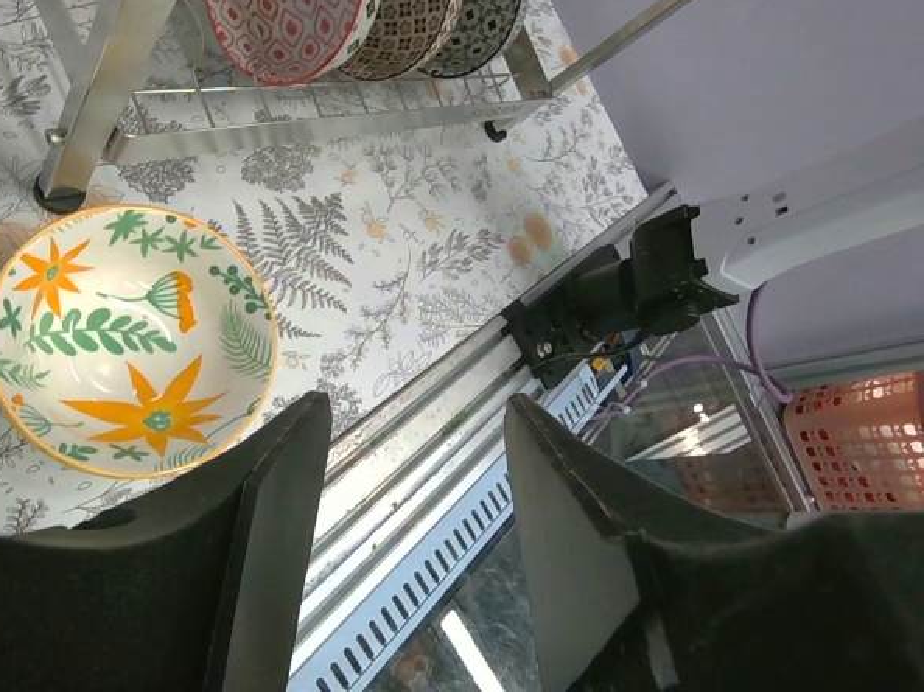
Tell me how much farther the gripper must advance to line up with the flower-painted bowl at pixel (131, 344). A rough figure will do. -> 0.11 m
For the next grasp on the flower-painted bowl at pixel (131, 344), shift left or shift right? -> left
